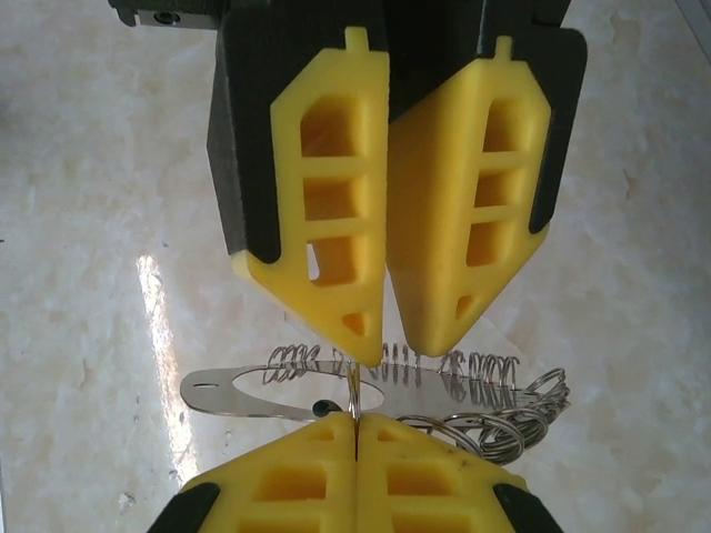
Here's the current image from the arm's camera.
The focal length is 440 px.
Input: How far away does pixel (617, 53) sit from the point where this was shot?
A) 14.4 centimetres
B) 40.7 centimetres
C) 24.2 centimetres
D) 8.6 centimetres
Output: B
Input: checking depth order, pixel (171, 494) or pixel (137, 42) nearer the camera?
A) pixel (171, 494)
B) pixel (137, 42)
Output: A
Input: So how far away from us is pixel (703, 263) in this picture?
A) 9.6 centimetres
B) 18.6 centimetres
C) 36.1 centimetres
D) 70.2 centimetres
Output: C
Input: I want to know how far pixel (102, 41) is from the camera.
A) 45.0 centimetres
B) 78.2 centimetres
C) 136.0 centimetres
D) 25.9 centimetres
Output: A
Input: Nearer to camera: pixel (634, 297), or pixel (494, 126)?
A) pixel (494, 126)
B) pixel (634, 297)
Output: A
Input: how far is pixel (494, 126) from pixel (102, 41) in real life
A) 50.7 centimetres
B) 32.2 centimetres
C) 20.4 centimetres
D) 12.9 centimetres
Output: A
